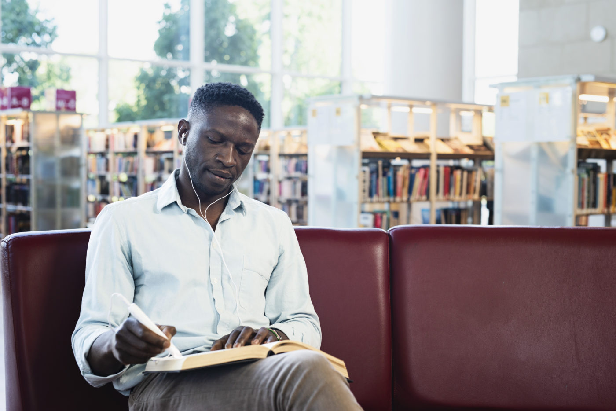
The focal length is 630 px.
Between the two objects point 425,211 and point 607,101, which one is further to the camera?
point 425,211

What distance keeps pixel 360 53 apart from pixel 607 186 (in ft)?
27.2

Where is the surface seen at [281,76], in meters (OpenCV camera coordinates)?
(-0.50, -2.44, 11.81)

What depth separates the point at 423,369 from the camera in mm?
1709

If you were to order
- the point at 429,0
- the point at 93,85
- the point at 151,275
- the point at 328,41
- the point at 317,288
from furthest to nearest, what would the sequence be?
the point at 328,41
the point at 93,85
the point at 429,0
the point at 317,288
the point at 151,275

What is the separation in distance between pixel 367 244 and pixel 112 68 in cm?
934

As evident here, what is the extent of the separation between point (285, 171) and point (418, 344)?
670 centimetres

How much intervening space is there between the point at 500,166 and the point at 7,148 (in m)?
6.14

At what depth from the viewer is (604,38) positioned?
639cm

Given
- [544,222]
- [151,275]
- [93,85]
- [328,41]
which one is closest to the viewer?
[151,275]

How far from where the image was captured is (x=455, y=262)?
5.76 ft

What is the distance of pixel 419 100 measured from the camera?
220 inches

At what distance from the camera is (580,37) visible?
6.53 m

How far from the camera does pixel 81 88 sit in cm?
998

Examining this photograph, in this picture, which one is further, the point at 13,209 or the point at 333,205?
the point at 13,209

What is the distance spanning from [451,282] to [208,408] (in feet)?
2.64

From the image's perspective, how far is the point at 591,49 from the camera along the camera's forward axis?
6484mm

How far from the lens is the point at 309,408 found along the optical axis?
1.16 metres

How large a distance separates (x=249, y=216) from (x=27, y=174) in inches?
256

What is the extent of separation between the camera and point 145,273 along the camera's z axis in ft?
4.72

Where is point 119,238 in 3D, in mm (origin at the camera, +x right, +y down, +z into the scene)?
(-430, 76, 1430)

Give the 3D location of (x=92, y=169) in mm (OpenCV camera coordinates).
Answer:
(-3414, -567, 9898)

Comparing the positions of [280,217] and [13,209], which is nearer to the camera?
[280,217]
